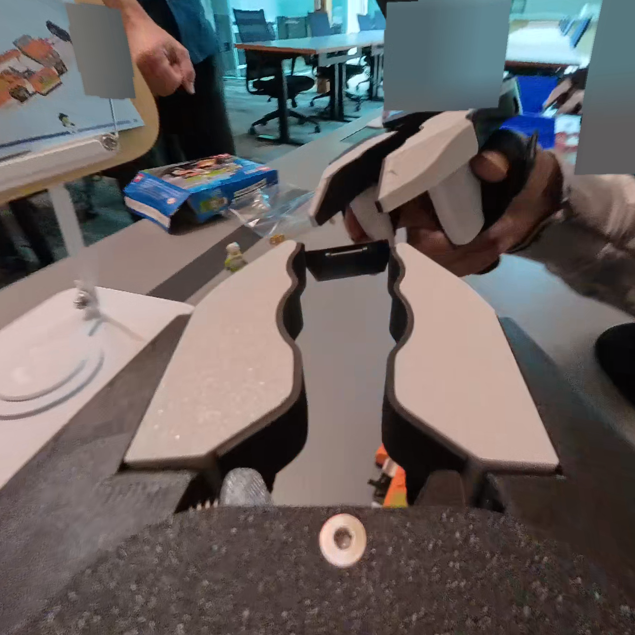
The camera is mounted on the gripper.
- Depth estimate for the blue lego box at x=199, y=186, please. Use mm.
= 547
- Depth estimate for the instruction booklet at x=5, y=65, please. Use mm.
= 250
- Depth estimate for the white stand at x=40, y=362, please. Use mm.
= 346
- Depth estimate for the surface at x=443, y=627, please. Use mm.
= 45
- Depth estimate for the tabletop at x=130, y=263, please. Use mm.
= 487
